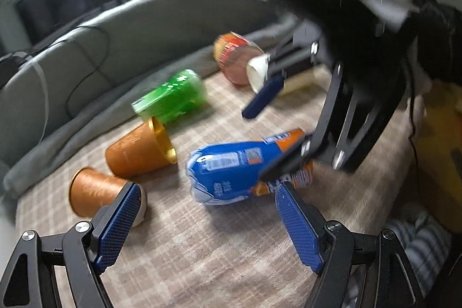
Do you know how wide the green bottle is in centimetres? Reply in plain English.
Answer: I'd put it at 5.9 cm.
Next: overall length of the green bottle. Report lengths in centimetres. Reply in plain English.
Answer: About 11.1 cm.
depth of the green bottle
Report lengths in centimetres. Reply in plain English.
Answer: Roughly 32.6 cm from the viewpoint.
